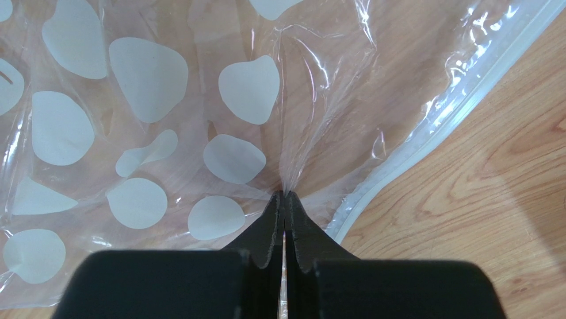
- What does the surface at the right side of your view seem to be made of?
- Wood, or a wood-look material
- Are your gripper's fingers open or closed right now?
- The gripper is closed, with its fingertips meeting.
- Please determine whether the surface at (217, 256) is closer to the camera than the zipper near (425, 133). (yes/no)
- Yes.
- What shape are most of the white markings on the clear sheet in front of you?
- Most of them are round or oval spots.
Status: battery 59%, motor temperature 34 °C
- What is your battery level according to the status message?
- 59%
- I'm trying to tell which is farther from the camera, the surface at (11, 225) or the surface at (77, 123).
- The surface at (11, 225).
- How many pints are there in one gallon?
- There are eight pints in one gallon.
